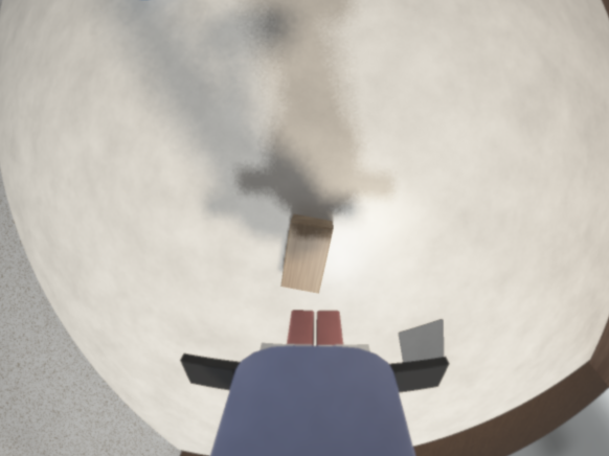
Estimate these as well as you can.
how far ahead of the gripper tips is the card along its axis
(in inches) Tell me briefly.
3.4 in along the approach axis.
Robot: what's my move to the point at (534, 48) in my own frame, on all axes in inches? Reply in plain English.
8.8 in to the right, 8.7 in up and 3.3 in forward in the hand's frame.
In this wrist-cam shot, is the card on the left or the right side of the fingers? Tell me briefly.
Should be right.
